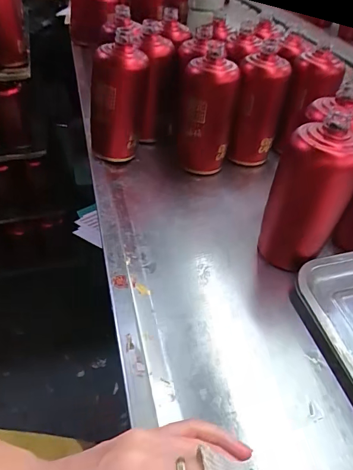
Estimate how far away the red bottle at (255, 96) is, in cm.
59.7
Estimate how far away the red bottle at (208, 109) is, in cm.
57.6
